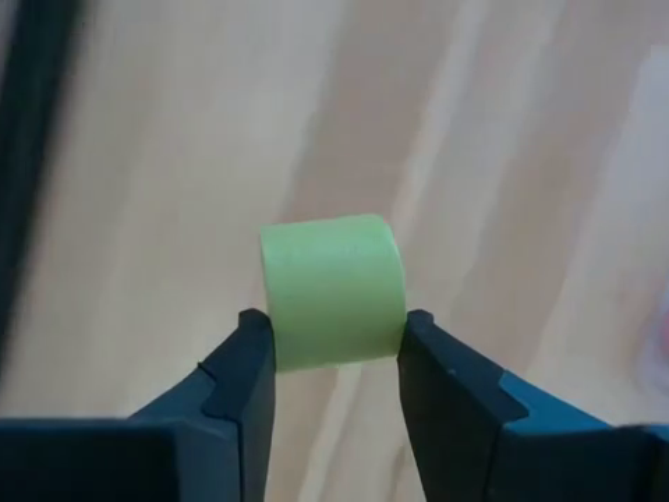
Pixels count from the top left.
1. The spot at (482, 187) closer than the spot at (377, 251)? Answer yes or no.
no
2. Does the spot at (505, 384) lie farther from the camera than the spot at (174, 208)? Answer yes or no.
no
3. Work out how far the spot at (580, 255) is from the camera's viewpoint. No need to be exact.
23 cm
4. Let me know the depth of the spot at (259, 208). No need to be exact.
20 cm
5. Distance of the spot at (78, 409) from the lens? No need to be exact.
19 cm
